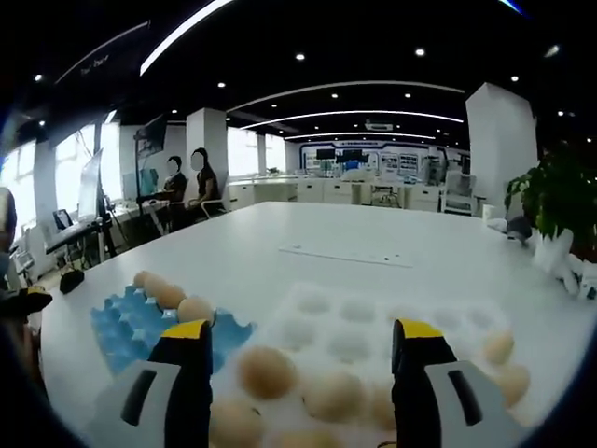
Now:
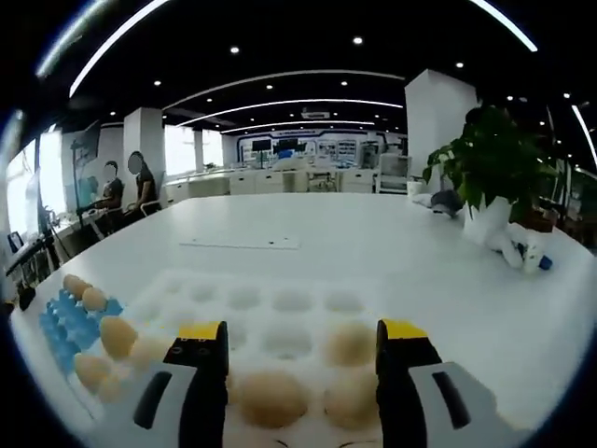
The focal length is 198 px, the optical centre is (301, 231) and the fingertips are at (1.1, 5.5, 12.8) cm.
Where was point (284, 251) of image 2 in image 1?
[395, 268]
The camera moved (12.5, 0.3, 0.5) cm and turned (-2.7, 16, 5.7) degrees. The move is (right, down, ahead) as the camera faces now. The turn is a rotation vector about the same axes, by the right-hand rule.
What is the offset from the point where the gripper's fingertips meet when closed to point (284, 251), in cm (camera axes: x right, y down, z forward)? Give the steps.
Same point in image 1: (395, 268)
Lens distortion: too large to triangulate
Depth by eye ≈ 37.5 cm
Right of the camera ≈ -3.4 cm
Down from the camera ≈ 3.8 cm
Offset = (right, down, depth) - fingertips = (-3.4, 3.8, 37.5) - (1.1, 5.5, 12.8) = (-4.5, -1.7, 24.7) cm
Would the fingertips close on that exact spot? no
